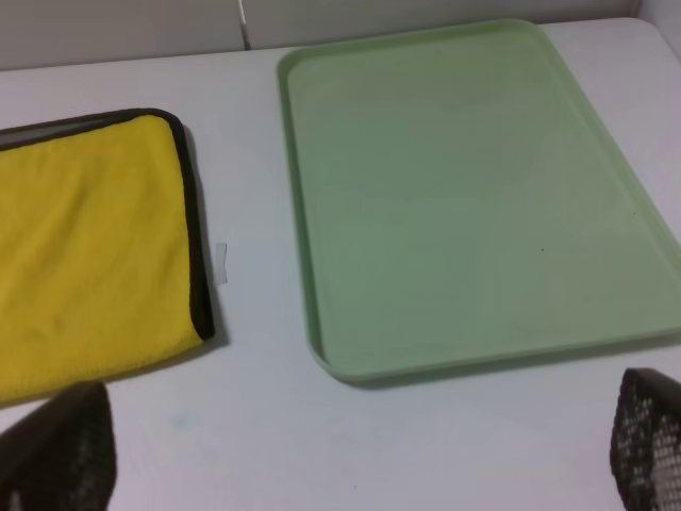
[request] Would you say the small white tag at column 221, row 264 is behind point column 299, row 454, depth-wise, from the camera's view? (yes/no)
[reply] Yes.
